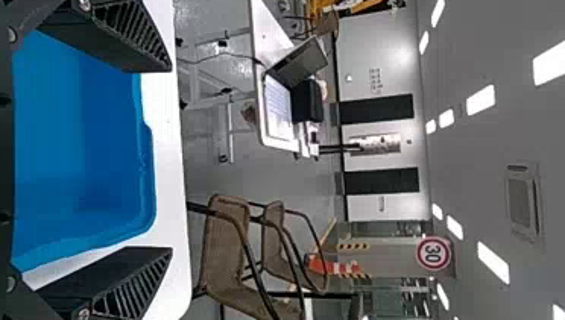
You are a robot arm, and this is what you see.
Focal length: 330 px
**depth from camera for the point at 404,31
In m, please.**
8.222 m

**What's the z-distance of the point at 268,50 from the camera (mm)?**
1339 mm

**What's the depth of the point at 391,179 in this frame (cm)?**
933.5 cm

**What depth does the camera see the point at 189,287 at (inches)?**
22.8 in

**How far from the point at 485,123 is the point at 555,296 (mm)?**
2484 mm

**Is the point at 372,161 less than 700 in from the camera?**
yes

